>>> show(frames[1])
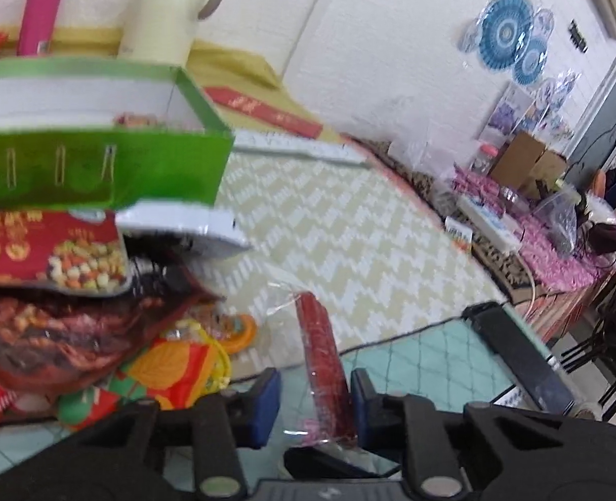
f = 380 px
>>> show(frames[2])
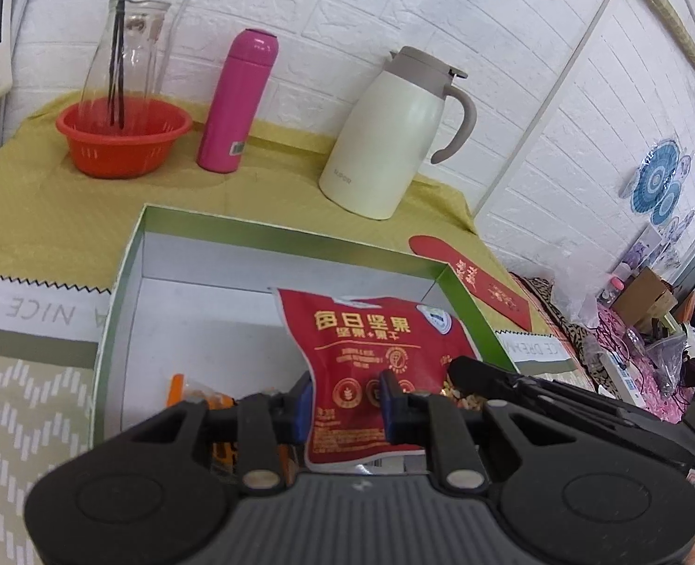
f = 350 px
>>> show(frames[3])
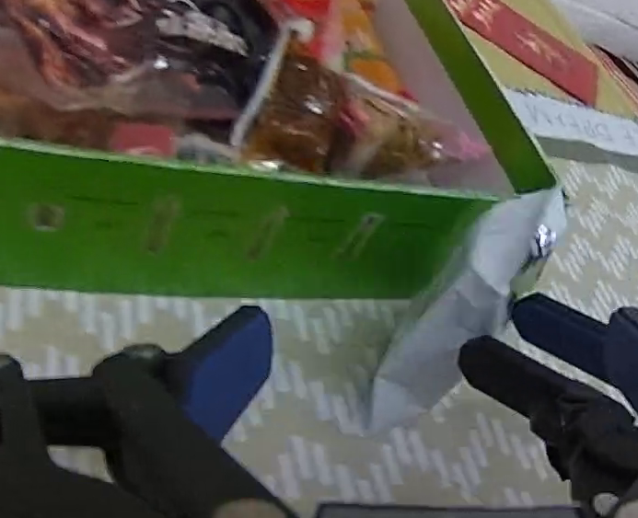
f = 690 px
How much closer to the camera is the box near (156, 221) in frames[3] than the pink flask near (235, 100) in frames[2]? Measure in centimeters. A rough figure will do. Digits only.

17

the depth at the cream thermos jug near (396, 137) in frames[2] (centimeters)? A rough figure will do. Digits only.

45

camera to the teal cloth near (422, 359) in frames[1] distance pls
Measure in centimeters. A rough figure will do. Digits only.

27

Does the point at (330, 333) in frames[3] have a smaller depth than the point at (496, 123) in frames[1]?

yes

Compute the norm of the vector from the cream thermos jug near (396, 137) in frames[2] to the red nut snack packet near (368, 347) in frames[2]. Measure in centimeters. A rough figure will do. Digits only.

37

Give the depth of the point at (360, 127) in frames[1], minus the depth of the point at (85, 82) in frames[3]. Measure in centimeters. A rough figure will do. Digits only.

81

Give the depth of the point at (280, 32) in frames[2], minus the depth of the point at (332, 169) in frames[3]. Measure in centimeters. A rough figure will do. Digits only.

12

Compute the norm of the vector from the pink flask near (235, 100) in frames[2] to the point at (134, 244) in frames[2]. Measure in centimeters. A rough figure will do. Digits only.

28

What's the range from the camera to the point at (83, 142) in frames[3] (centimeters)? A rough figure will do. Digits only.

21

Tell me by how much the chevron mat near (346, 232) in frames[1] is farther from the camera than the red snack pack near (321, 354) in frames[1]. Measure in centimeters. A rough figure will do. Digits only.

22

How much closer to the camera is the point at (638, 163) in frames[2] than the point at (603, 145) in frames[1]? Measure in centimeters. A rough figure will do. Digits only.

125

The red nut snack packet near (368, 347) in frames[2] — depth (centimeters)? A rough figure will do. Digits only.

17

